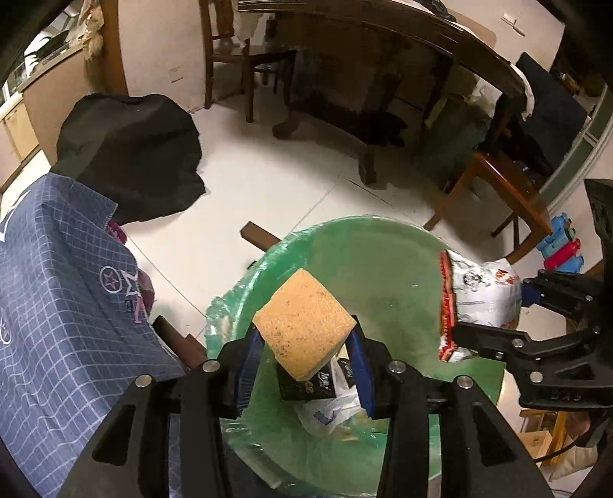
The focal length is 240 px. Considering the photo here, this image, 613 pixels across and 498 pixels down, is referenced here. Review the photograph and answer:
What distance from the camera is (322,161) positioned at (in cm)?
100.2

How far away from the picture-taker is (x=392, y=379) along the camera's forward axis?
0.07m

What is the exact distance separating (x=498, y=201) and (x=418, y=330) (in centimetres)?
157.7

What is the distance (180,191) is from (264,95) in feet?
3.58

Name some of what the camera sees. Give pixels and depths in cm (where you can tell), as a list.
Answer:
- small dark box (307, 386): 22.1 cm
- tan sponge (304, 323): 9.9 cm
- trash bin (383, 245): 22.3 cm
- blue checked cloth (58, 307)

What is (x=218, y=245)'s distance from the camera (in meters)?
0.73

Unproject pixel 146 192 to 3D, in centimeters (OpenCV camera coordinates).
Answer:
(-58.6, -25.9, 69.8)

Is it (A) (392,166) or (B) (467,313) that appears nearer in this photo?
(B) (467,313)

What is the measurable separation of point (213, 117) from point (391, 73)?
109.4cm

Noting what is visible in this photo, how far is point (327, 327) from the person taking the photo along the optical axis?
98 mm

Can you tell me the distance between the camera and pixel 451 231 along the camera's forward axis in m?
0.91

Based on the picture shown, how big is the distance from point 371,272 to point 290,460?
19.5 centimetres

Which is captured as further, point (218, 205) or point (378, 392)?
point (218, 205)

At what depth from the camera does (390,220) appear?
0.21m

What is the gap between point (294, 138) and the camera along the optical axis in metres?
1.07

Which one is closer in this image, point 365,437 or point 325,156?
point 365,437

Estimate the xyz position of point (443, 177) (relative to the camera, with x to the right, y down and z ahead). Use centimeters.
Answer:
(76.9, -46.9, 108.9)

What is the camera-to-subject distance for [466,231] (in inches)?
36.77
